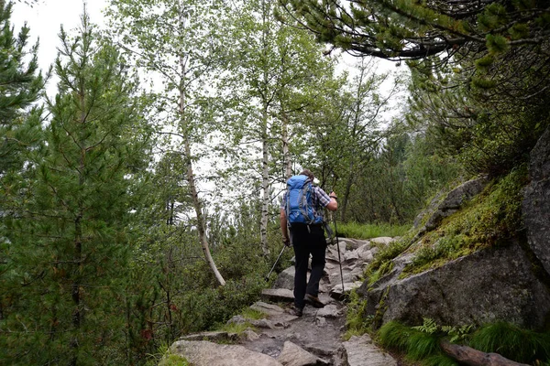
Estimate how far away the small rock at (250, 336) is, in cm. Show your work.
Edge pixels: (240, 335), (259, 335)
Actual size ≈ 26.8 cm
Apparent size = 259 − 240 = 19 px
Focal length ≈ 350 px
Depth = focal length × actual size ÷ apparent size = 350 × 26.8 ÷ 19 = 493.7 cm
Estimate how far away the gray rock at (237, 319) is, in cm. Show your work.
Edge pixels: (228, 320), (248, 319)
Actual size ≈ 33.1 cm
Apparent size = √((248 − 228)² + (320 − 319)²) = 20 px
Depth = focal length × actual size ÷ apparent size = 350 × 33.1 ÷ 20 = 579.2 cm
